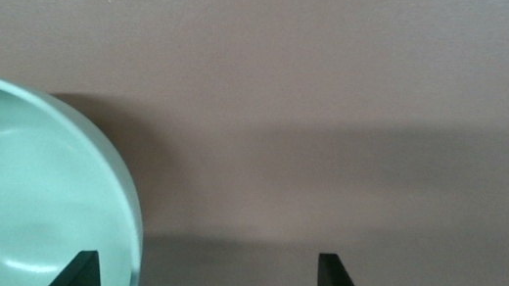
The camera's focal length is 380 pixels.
**Question:** In the tool frame, what is the left/right and up/down move toward the green bowl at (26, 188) in centimeters? Answer in a sentence.
**Answer:** Move 10.0 centimetres to the left and 2.1 centimetres up.

**Question:** What is the depth value of the green bowl in centimeters? Tell me briefly.
**Answer:** 19.9 centimetres, roughly.

